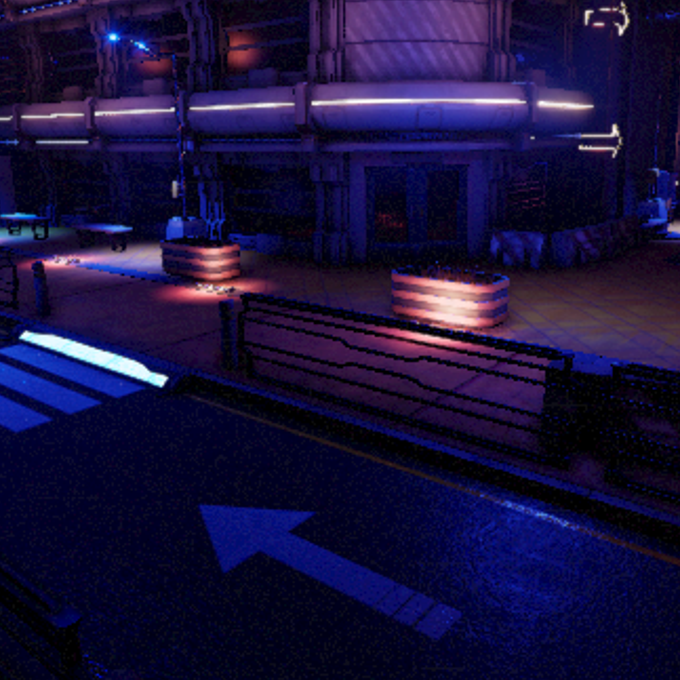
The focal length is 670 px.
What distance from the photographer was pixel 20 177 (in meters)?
29.3

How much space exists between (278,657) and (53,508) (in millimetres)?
3264

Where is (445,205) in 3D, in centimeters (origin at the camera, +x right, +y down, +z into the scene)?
(293, -375, 1799)

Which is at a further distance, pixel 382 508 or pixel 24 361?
pixel 24 361

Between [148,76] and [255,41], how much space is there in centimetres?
529

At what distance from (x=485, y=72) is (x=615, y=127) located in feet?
23.9

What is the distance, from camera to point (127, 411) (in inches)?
373

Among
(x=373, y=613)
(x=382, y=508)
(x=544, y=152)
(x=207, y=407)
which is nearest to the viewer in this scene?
(x=373, y=613)

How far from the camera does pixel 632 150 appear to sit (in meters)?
23.9

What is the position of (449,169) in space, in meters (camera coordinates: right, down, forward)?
(3.01, -4.67, 17.67)

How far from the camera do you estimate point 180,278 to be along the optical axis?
16.8 meters

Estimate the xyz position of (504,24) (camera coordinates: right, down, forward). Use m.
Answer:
(4.40, -8.44, 16.91)

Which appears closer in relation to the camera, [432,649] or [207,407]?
[432,649]

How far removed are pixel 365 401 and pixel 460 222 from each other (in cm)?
1044

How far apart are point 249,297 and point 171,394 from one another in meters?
1.86

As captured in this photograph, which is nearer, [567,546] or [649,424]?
[567,546]

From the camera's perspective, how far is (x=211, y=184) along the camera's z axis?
20812mm

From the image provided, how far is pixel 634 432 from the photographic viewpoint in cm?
696

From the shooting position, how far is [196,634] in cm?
534

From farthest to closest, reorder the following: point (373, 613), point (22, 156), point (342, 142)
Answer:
point (22, 156) > point (342, 142) > point (373, 613)

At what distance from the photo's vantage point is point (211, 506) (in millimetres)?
7056

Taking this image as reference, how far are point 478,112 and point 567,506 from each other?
38.8 ft

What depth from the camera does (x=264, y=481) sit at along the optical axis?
7.49 m
